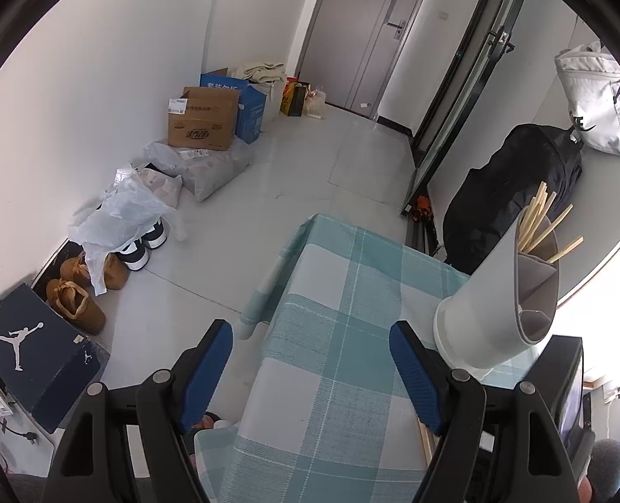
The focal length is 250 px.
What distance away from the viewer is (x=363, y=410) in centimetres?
18.9

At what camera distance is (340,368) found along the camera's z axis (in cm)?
21.2

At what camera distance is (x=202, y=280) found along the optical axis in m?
0.689

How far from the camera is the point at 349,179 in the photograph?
4.129 ft

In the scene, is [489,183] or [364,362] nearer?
[364,362]

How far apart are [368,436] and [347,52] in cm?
254.7

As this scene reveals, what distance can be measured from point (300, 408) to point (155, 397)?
154mm

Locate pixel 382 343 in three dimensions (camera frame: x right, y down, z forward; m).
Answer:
(0.074, 0.094, 0.241)

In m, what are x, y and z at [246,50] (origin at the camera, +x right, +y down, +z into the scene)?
(-0.383, -1.238, 1.165)

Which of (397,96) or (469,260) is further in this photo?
(397,96)

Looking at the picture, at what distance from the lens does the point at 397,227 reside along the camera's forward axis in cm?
109.9

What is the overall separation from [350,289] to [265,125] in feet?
4.475

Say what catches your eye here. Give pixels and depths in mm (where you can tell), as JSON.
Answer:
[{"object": "white tote", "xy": [598, 104]}, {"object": "holder", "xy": [491, 309], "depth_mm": 183}, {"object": "black bag", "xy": [512, 194], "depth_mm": 404}, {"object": "Jordan shoebox", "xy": [34, 351]}]

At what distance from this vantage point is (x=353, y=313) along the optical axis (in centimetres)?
25.6

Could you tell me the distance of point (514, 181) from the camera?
41.0 cm

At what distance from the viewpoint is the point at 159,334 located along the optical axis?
0.551 metres

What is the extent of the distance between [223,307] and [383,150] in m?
1.552

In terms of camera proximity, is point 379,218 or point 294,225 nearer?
point 294,225
